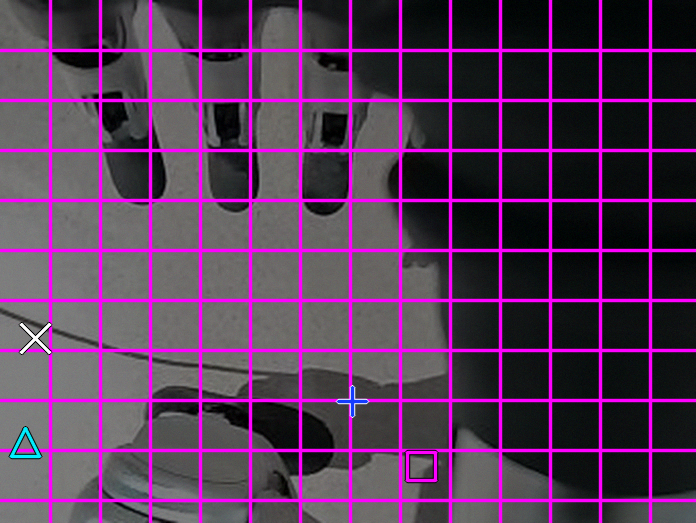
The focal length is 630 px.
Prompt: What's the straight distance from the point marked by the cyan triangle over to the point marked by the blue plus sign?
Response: 13.2 in

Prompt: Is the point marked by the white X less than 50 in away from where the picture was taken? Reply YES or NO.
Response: YES

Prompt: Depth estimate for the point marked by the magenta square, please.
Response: 26.0 in

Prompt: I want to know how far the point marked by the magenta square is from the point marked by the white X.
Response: 16.5 in

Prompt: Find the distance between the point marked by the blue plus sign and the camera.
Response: 25.6 in

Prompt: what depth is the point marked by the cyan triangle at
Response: 22.1 in

